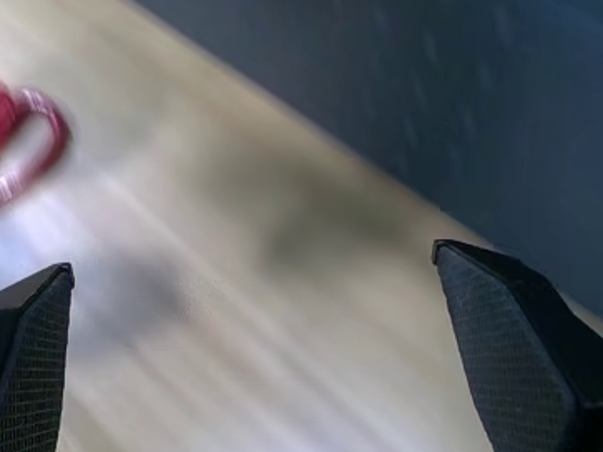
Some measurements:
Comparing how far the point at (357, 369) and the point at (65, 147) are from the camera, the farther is the point at (65, 147).
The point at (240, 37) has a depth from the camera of 0.34 m.
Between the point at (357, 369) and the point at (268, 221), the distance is 0.08 m.
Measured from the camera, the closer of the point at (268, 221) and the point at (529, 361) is the point at (529, 361).
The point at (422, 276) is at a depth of 0.30 m.
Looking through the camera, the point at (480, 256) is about 0.12 m away.
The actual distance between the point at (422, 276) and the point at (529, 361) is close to 0.21 m.
